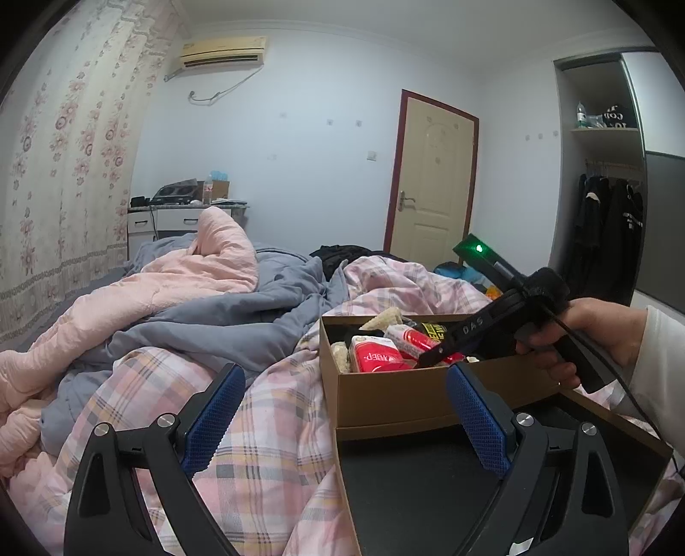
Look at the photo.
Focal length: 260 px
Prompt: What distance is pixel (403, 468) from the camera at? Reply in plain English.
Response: From where the picture was taken, pixel (403, 468) is about 18.4 centimetres away.

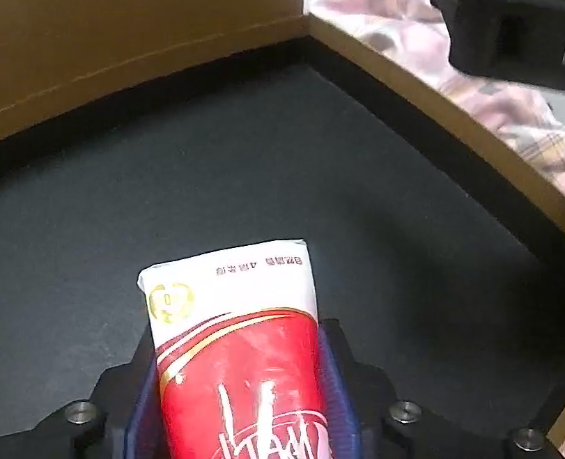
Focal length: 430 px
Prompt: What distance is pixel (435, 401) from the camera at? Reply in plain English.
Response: From where the picture was taken, pixel (435, 401) is about 13.0 centimetres away.

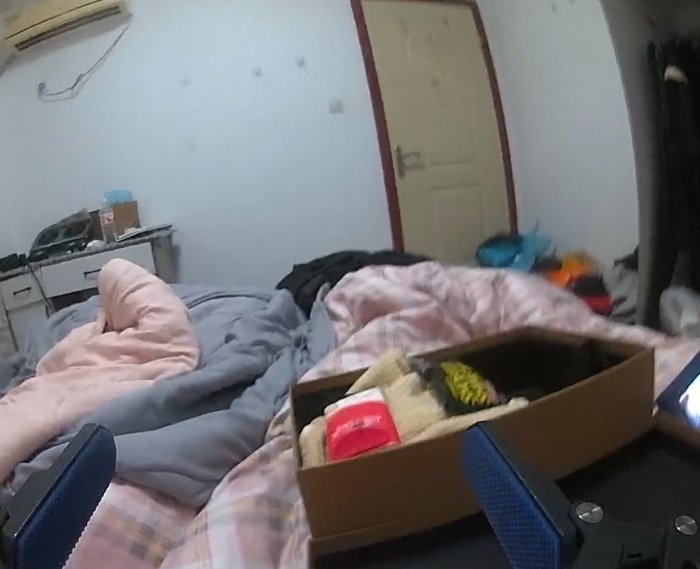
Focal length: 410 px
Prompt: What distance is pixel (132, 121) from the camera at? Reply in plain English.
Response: From where the picture was taken, pixel (132, 121) is about 186.1 centimetres away.

